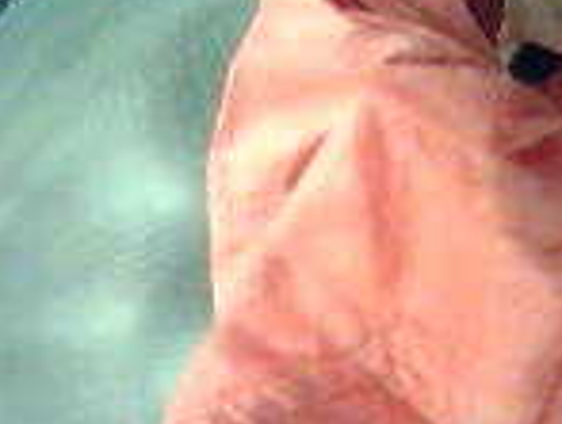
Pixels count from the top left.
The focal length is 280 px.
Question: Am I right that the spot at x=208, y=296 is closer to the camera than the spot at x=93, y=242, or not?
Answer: yes

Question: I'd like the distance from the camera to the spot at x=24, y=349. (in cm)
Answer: 13

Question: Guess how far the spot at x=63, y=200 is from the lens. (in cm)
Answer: 14

